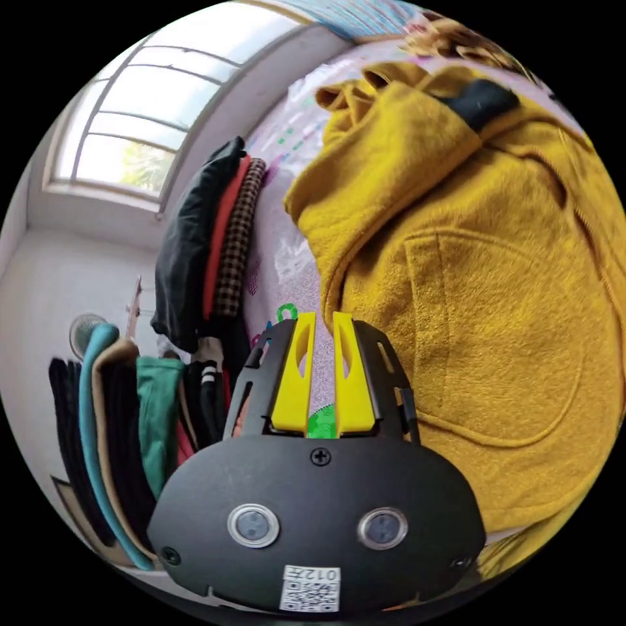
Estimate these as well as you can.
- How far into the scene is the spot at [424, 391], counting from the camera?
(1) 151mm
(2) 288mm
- 1
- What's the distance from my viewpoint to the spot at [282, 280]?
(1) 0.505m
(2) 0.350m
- 2
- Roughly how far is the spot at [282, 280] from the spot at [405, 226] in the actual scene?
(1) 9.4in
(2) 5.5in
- 1
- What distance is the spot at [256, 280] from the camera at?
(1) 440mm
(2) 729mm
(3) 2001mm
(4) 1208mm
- 1
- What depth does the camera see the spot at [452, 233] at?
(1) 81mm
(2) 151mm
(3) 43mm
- 2
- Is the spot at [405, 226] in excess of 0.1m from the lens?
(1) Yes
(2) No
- 1
